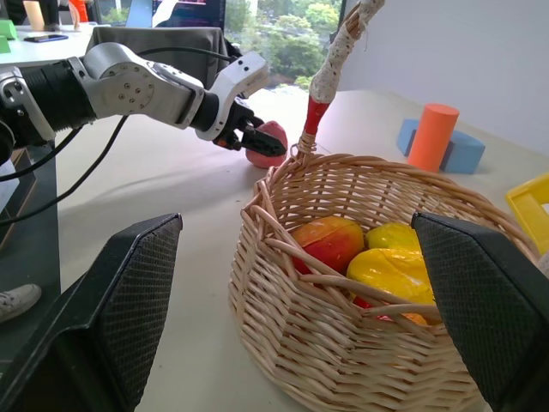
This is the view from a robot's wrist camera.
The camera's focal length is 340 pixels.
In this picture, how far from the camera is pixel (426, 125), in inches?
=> 19.3 inches
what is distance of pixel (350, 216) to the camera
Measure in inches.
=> 12.8 inches
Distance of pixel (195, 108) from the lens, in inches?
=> 14.4 inches
